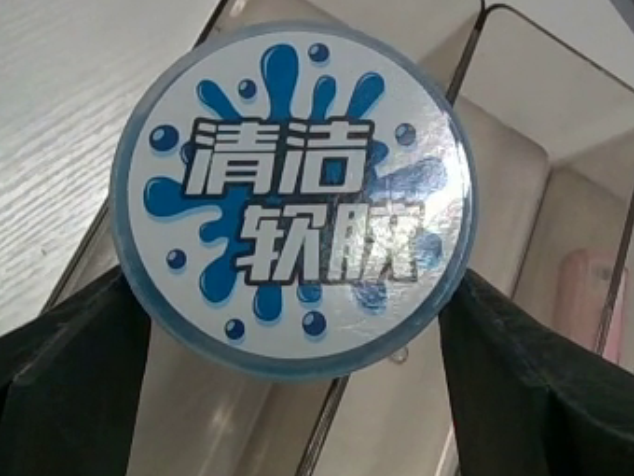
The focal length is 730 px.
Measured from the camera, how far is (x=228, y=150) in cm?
11.3

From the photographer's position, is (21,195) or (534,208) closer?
(21,195)

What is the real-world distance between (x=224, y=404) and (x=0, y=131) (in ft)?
0.375

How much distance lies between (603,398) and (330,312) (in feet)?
0.140

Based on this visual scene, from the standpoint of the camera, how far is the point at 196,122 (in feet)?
0.372

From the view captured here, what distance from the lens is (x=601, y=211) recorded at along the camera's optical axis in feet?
0.979

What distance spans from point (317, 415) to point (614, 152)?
0.148m

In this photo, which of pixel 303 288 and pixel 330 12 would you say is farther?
pixel 330 12

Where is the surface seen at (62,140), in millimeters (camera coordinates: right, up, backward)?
(-84, 32, -240)

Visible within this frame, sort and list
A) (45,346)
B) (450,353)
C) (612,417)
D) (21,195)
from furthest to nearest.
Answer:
(21,195) > (450,353) > (45,346) > (612,417)

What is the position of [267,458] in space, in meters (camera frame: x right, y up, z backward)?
(-0.016, -0.073, -0.246)

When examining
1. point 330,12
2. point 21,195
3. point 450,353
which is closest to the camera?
point 450,353

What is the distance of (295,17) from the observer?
28.0cm

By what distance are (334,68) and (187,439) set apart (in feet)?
0.520

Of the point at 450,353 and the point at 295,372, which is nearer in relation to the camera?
the point at 295,372

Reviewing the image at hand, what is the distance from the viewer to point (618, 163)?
270 millimetres

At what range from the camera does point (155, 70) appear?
0.256 meters

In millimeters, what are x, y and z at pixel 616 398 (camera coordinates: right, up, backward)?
(33, -17, -80)

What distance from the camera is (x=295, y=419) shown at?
9.89 inches

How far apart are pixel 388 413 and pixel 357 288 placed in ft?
0.536

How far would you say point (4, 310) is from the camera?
22.4cm

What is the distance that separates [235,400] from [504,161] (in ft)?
0.484

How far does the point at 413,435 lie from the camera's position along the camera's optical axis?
26.5cm
